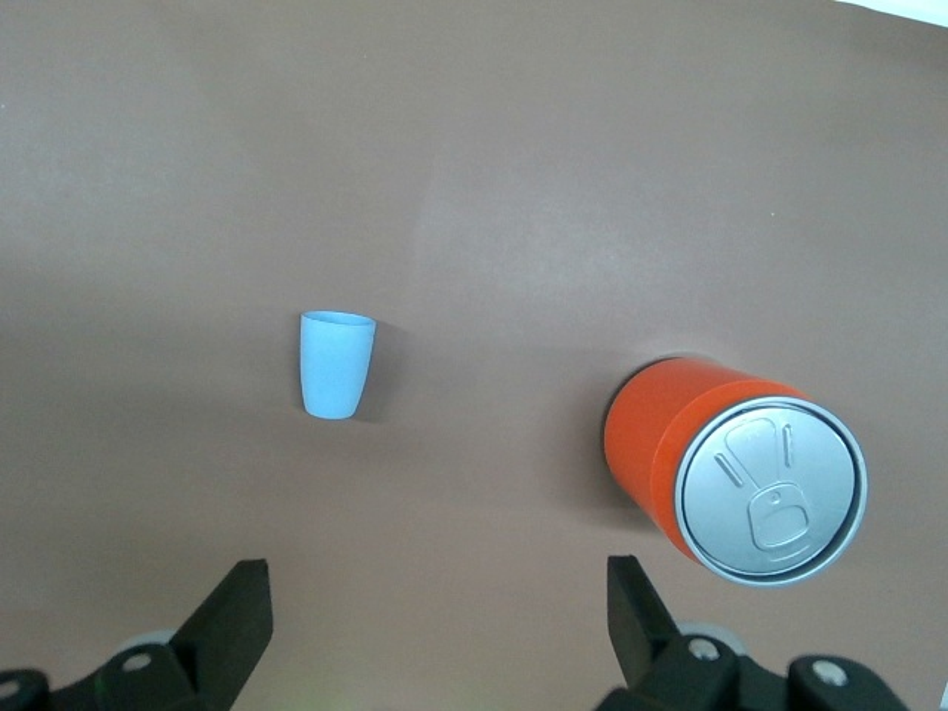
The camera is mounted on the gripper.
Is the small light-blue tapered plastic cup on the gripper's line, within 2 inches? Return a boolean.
false
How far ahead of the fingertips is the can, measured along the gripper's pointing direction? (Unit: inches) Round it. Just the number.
12
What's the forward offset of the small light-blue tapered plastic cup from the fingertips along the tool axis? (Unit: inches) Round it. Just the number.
17
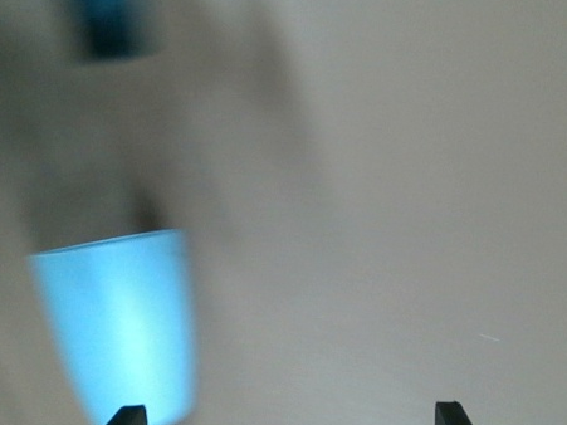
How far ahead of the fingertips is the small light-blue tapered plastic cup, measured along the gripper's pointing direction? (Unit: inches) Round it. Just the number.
4
